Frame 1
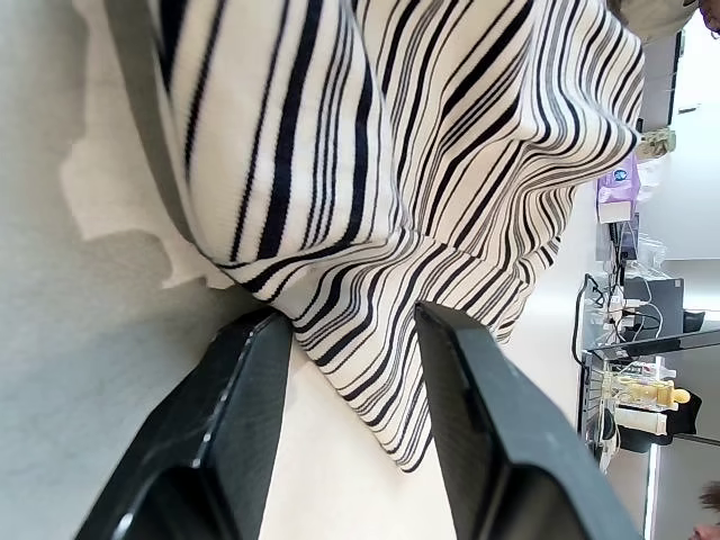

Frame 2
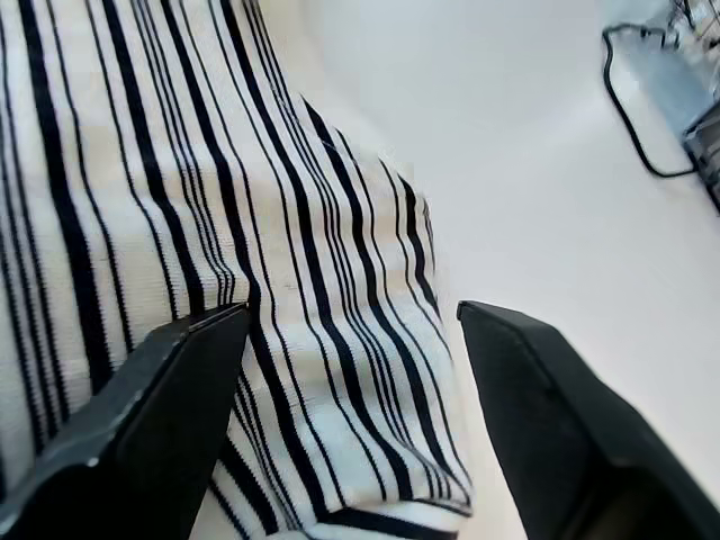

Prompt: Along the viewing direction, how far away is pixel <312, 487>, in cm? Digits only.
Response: 9.8

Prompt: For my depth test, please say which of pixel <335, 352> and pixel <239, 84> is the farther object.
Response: pixel <239, 84>

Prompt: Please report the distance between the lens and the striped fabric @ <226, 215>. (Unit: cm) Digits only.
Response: 11.1

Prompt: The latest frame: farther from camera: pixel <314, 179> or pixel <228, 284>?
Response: pixel <314, 179>

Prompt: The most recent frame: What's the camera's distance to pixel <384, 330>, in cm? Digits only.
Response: 13.0

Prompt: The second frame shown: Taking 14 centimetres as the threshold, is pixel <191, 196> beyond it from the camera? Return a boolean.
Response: False

